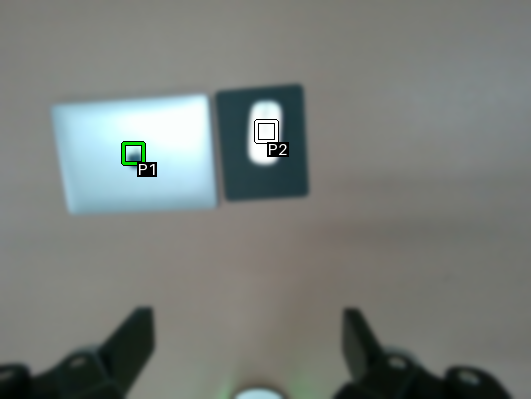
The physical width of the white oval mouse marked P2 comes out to 58 millimetres.
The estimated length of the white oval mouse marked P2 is 114 millimetres.
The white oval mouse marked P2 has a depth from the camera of 585 millimetres.
